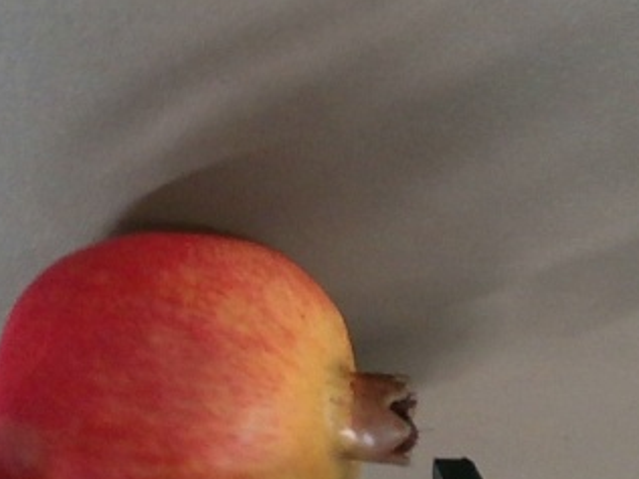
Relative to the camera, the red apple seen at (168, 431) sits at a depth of 13 cm.
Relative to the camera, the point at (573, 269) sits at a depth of 18 cm.
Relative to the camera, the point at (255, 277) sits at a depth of 14 cm.
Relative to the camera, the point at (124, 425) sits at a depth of 13 cm.
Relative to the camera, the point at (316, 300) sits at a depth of 15 cm.
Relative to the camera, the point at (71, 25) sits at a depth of 15 cm.
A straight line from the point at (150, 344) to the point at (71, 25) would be 6 cm long.
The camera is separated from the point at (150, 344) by 13 cm.
